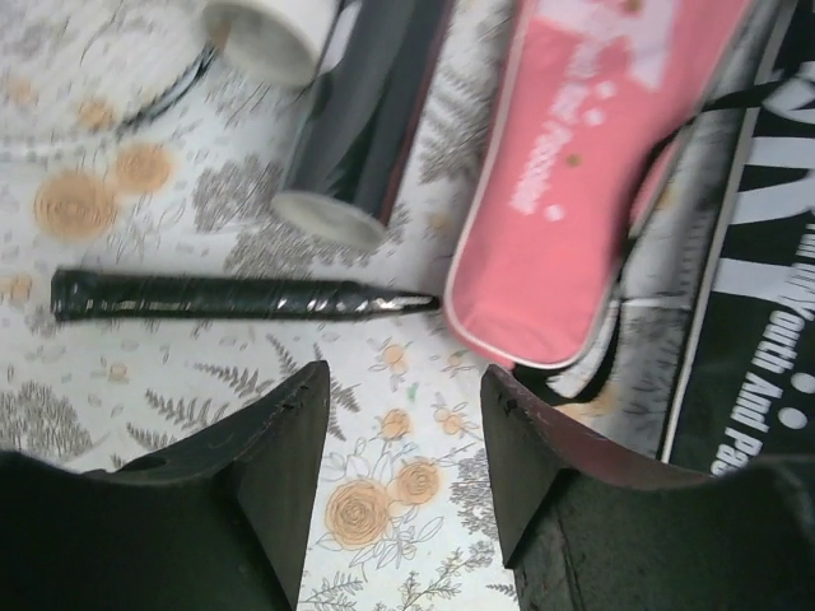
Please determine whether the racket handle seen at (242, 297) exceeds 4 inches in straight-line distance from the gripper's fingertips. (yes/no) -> Yes.
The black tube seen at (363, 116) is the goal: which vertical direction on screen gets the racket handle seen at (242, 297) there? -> Up.
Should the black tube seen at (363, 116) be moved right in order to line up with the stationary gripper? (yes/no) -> Yes.
